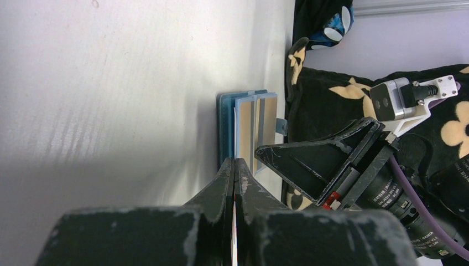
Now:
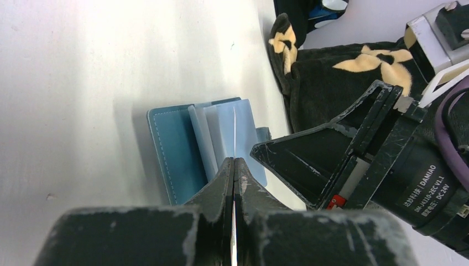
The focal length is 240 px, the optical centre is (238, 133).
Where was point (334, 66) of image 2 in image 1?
[329, 88]
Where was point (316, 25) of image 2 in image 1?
[312, 46]
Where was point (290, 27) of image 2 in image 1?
[304, 48]
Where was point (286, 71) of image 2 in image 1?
[293, 83]
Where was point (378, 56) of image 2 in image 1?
[362, 89]
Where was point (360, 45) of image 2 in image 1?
[349, 76]
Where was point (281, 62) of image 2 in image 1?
[291, 74]
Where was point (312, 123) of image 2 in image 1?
[304, 130]
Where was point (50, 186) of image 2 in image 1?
[203, 134]
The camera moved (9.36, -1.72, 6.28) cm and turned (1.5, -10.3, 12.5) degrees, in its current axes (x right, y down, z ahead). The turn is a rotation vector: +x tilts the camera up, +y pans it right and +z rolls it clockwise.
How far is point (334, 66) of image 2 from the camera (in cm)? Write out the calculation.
Match in image 1: (329, 88)
Lens distortion: small
Without the rotation = (329, 88) rotated by (-1.5, 10.3, -12.5) degrees = (369, 66)
Parallax in x = 369 - 334 = 35 px
Pixels from centre = 369 - 238 = 131 px
Depth = (focal length * move right - pixels from centre * move ahead) / parallax = (240 * 9.36 - 131 * 6.28) / 35 = (2246.4 - 822.68) / 35 = 1423.72 / 35 = 40.7 cm
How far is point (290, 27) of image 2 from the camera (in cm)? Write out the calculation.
Match in image 1: (304, 48)
Lens distortion: small
Without the rotation = (304, 48) rotated by (-1.5, 10.3, -12.5) degrees = (331, 32)
Parallax in x = 331 - 290 = 41 px
Pixels from centre = 331 - 238 = 93 px
Depth = (focal length * move right - pixels from centre * move ahead) / parallax = (240 * 9.36 - 93 * 6.28) / 41 = (2246.4 - 584.04) / 41 = 1662.36 / 41 = 40.5 cm
